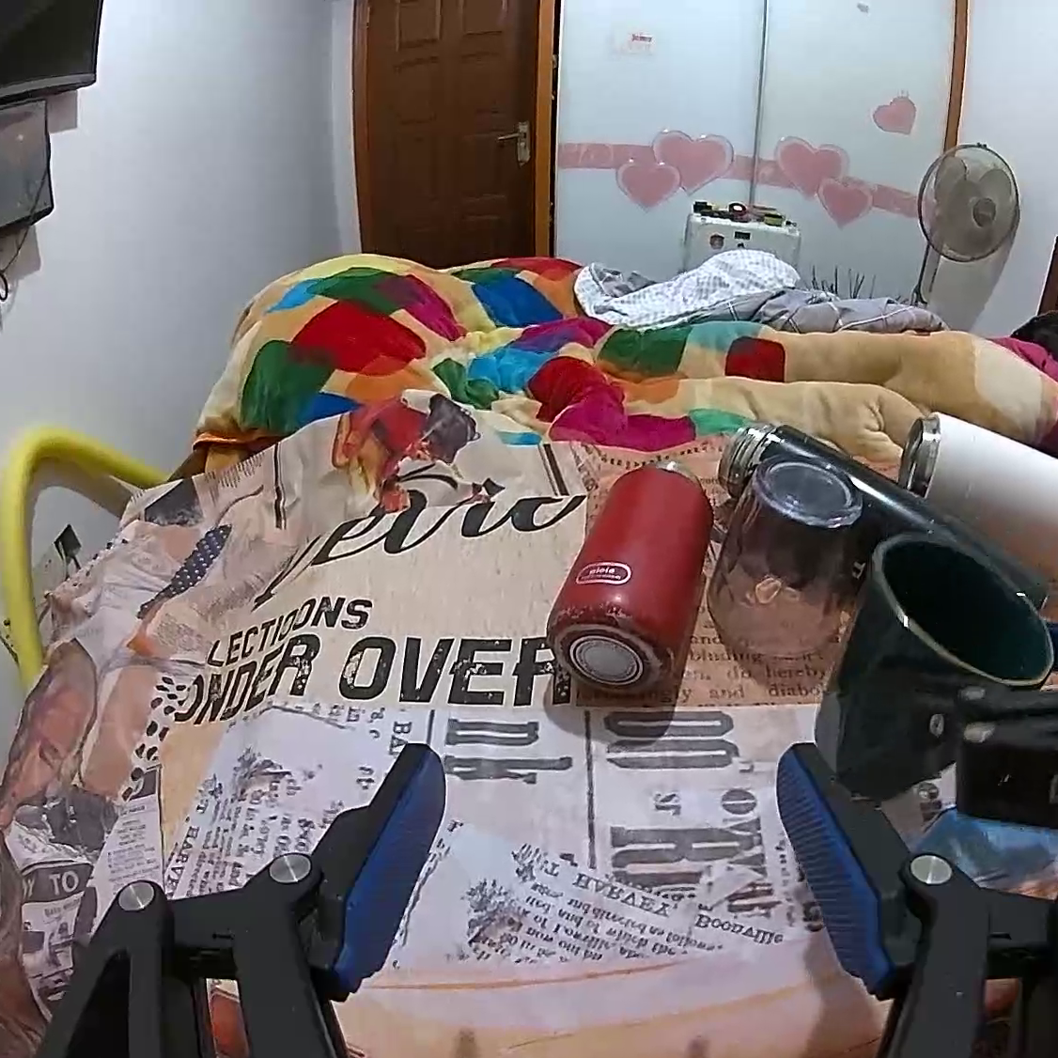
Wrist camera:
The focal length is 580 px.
Operator: Depth-wise, the colourful quilt or the red bottle: which comes first?
1: the red bottle
2: the colourful quilt
Robot: 1
Operator: What's the distance from my viewpoint to the newspaper-print cloth?
1: 63 centimetres
2: 35 centimetres
3: 19 centimetres
4: 11 centimetres
Robot: 3
Operator: How wide is the red bottle from the gripper's point of view?
1: 6 centimetres
2: 19 centimetres
3: 33 centimetres
4: 11 centimetres
Robot: 1
Operator: Estimate the real-world distance between the colourful quilt at (347, 333) and the red bottle at (629, 599).
1: 29 centimetres
2: 43 centimetres
3: 20 centimetres
4: 62 centimetres
Robot: 4
